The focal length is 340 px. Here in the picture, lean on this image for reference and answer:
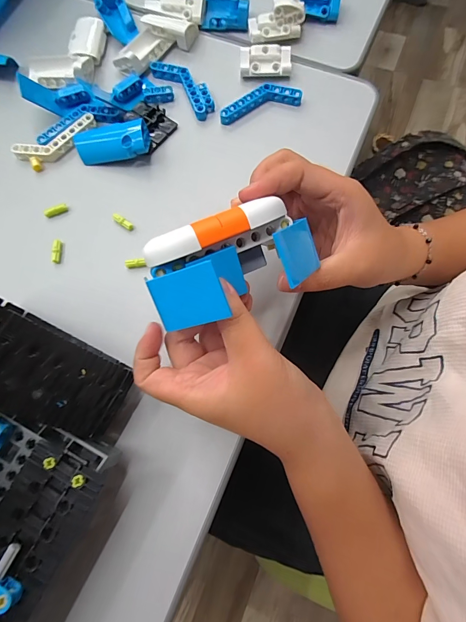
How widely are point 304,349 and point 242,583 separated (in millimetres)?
633

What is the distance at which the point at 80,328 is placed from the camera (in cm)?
27.5

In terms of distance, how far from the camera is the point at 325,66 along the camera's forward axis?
34.3cm

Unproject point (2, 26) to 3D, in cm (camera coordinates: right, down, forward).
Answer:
(-26.7, -32.9, 39.3)

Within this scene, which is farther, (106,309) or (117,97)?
(117,97)

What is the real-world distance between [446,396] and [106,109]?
1.237 ft

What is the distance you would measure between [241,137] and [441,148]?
2.424 ft

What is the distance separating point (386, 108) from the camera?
1.093 metres

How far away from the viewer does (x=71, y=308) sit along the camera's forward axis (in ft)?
0.923

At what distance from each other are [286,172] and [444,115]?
1224mm

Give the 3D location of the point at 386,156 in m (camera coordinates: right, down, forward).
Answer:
(0.384, -0.387, 0.844)

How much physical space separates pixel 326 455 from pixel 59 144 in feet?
1.124

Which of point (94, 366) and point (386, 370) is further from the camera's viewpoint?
point (386, 370)

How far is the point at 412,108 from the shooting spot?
3.587ft

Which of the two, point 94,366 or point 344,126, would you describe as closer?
point 94,366

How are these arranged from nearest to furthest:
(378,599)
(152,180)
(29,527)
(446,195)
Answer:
(29,527)
(378,599)
(152,180)
(446,195)

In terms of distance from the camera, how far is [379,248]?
229 millimetres

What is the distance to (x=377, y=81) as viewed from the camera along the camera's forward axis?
109.0cm

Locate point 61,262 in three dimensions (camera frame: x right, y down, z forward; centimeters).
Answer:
(-14.9, -4.2, 29.2)

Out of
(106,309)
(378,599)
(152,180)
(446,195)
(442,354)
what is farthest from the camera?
(446,195)

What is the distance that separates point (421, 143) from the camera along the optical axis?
2.691ft

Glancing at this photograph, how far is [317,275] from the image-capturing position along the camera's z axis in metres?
0.202

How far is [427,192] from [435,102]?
1.677 ft
